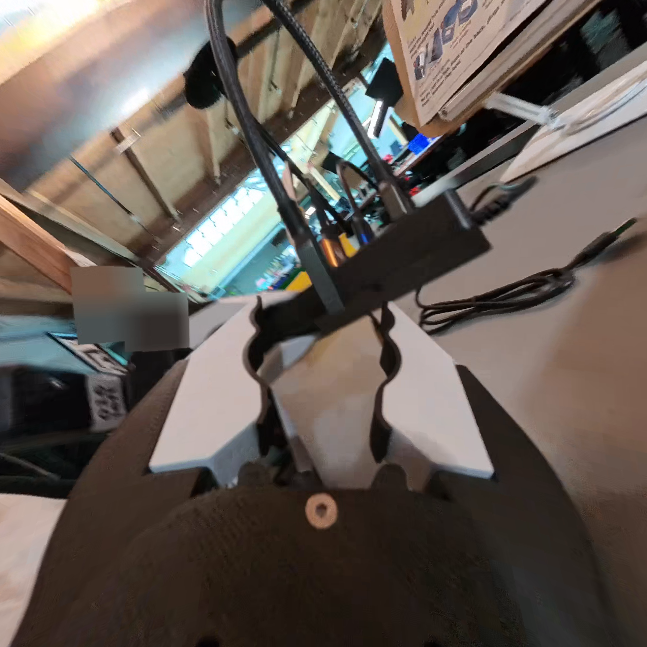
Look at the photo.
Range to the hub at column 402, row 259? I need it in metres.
around 0.116 m
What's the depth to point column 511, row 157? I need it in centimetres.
around 48.9 cm
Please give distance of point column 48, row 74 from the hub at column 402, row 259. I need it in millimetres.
around 2984 mm
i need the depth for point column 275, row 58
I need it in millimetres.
around 4852 mm
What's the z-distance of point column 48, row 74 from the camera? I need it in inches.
around 70.8 in
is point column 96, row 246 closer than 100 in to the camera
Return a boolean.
false
